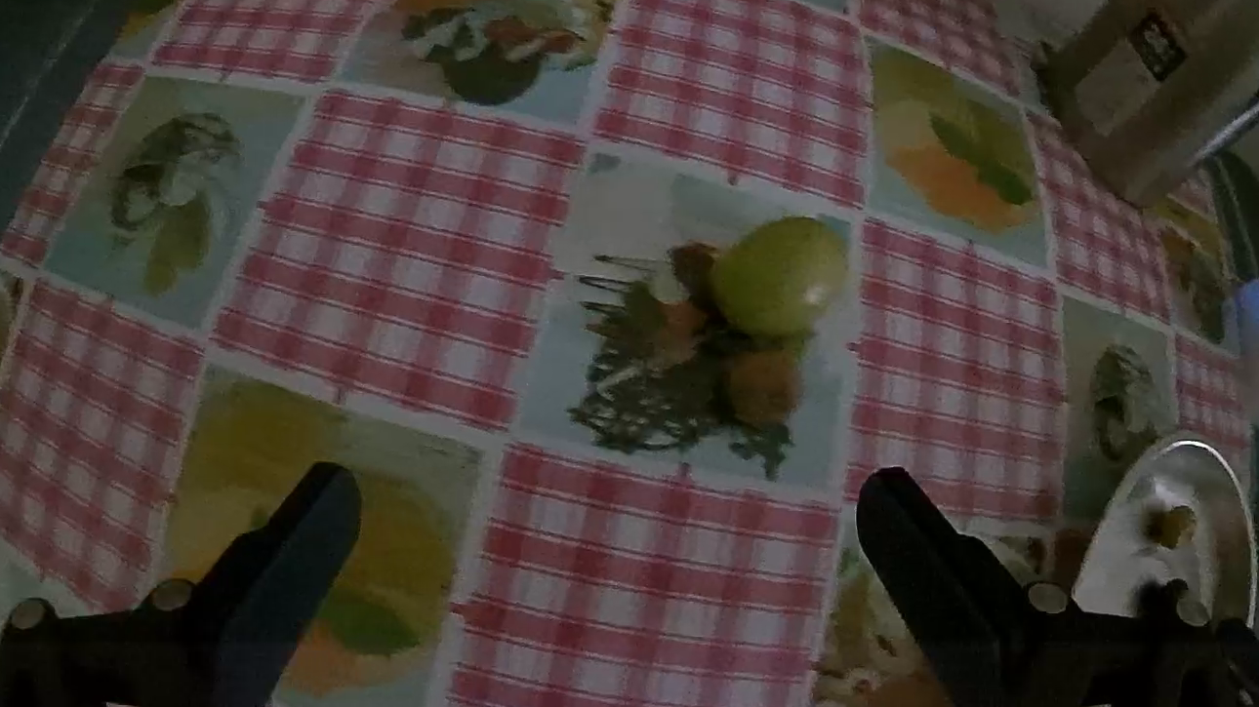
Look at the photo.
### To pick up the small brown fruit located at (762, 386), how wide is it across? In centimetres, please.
2.5 centimetres.

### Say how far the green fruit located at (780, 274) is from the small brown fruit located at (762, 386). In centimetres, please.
3.8 centimetres.

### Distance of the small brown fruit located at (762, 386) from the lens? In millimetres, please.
192 millimetres.

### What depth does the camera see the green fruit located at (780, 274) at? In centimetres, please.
19.4 centimetres.

